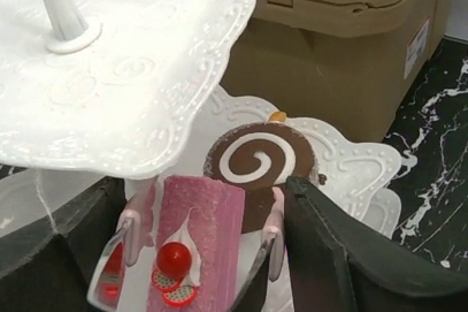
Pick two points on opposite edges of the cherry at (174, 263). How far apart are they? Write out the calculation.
True span ≈ 1.4 cm
Opposite edges: (174, 242), (174, 279)
Span in pixels = 279 - 242 = 37 px
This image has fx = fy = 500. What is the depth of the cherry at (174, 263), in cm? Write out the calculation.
Distance from the camera = focal length × true span / span in pixels = 500 × 1.4 / 37 = 18.9 cm
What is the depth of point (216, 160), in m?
0.255
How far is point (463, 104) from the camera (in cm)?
46.9
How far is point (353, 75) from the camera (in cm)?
37.2
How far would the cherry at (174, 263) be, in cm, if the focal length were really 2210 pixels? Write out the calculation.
Distance from the camera = focal length × true span / span in pixels = 2210 × 1.4 / 37 = 83.6 cm
